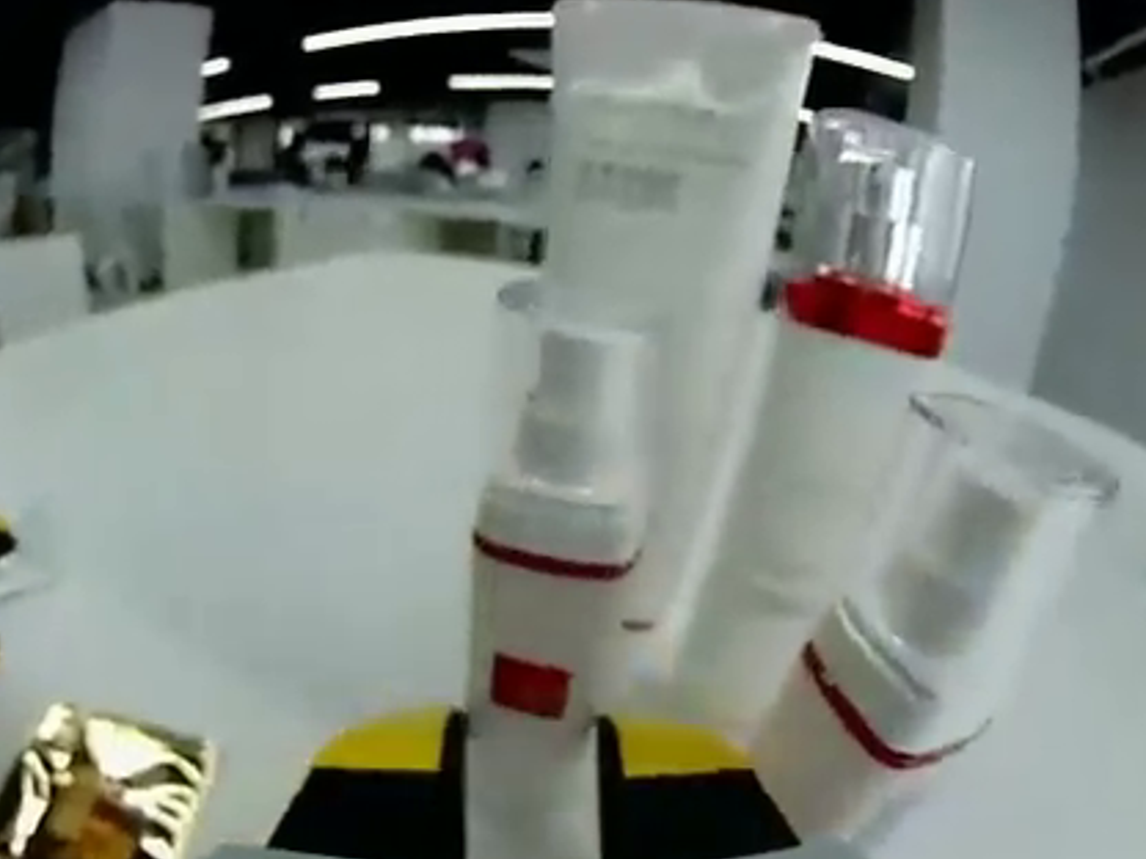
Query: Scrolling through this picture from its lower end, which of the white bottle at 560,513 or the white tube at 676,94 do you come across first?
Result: The white bottle
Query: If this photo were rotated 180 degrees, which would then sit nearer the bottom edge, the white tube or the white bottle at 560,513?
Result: The white tube
